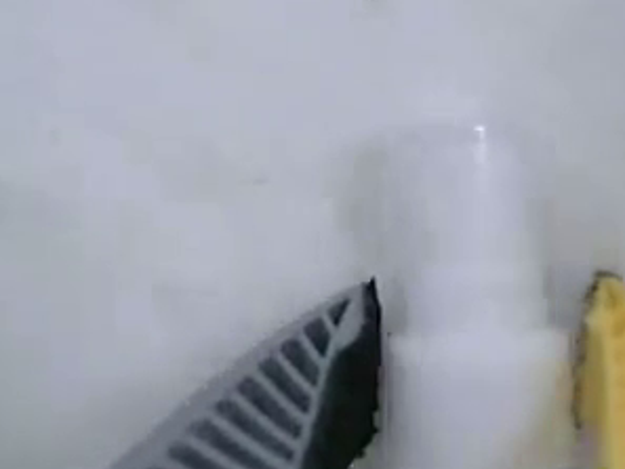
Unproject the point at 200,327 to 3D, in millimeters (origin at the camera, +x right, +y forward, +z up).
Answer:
(-14, 122, -11)

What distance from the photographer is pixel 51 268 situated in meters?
0.124

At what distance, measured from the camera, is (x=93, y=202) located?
123mm

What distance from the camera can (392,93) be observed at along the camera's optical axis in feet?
0.381

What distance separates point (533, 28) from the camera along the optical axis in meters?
0.113

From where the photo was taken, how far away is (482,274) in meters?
0.113

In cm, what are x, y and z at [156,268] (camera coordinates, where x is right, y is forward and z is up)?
(-1.9, 12.3, -0.4)

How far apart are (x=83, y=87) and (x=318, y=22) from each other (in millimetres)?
30

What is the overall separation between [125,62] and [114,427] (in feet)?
0.149

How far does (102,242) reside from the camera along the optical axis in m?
0.123

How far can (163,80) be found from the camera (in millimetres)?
120

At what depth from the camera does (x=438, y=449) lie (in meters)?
0.110

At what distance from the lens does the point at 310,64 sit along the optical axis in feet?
0.385

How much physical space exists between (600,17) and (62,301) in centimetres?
7.5

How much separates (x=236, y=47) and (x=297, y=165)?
0.016 meters

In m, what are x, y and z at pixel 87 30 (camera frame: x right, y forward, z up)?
(-0.027, 0.121, 0.025)

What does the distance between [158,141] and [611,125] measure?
0.184 ft
